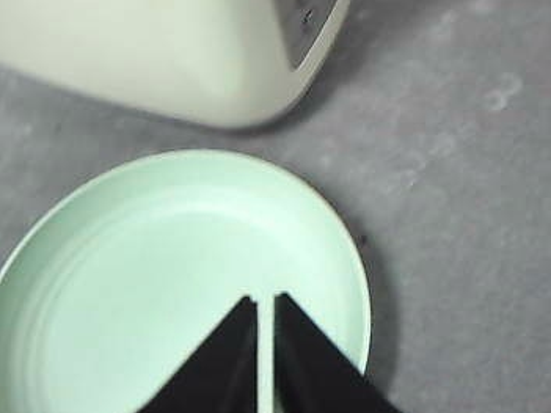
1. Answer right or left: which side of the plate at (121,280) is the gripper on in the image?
right
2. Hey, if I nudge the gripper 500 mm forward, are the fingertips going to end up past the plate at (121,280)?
Yes
